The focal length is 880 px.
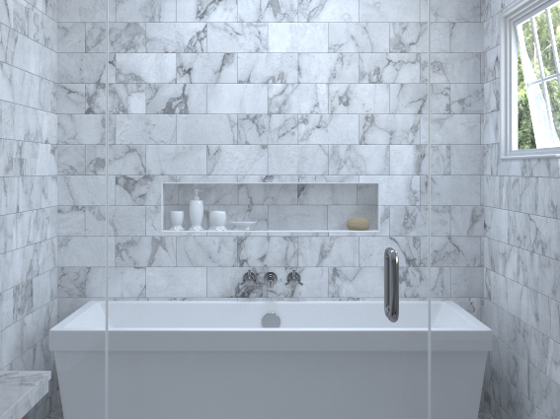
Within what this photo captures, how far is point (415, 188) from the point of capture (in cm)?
653

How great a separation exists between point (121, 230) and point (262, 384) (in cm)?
178

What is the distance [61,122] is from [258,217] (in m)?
1.72

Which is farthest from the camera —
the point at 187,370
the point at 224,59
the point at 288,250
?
the point at 224,59

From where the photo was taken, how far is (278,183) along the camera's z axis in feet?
21.5

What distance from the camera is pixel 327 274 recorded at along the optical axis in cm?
622

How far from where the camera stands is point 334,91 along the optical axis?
6.77 meters

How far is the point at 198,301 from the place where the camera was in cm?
615

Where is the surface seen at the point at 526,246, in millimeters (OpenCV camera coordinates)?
(1634, 246, 5832)

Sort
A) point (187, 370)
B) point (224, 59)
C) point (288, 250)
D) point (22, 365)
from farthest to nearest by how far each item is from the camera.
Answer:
point (224, 59) > point (288, 250) > point (22, 365) > point (187, 370)

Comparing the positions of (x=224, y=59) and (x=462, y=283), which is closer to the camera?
(x=462, y=283)

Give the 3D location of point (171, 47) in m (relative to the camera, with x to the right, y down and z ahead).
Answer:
(-0.87, -1.29, 6.91)

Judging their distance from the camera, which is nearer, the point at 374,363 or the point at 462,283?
the point at 374,363

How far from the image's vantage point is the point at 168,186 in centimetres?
657

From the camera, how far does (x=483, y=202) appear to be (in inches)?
259

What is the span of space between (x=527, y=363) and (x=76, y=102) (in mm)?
3831

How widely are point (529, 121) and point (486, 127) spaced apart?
25.4ft

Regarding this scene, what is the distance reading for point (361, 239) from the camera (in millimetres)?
6340

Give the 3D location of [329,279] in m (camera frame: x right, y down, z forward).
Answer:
(0.35, 0.49, 6.22)

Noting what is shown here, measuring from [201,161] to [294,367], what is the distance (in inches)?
75.8

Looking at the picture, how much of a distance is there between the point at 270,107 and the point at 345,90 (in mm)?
607

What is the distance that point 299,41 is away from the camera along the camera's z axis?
6.93 meters

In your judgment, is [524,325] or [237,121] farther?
[237,121]
